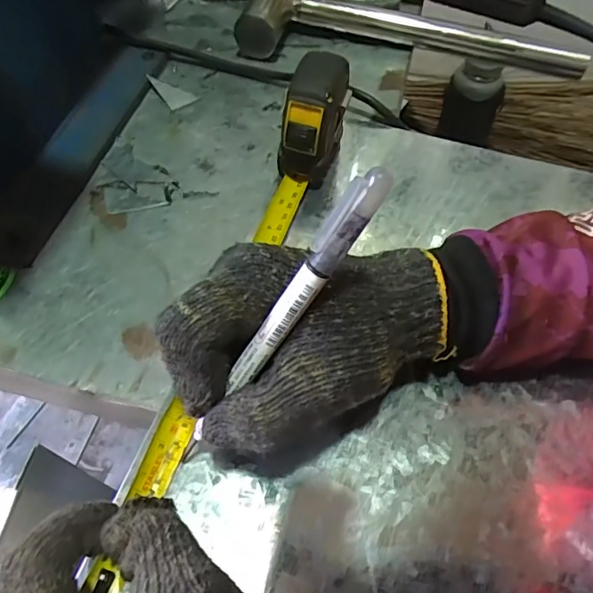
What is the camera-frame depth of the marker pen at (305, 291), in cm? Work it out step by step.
Edge pixels: (381, 167), (229, 395)
Actual size across the line of sight ≈ 11.2 cm
Apparent size = √((381 − 229)² + (395 − 167)²) = 274 px
Focal length ≈ 500 px
Distance from the camera = focal length × actual size ÷ apparent size = 500 × 11.2 ÷ 274 = 20.4 cm
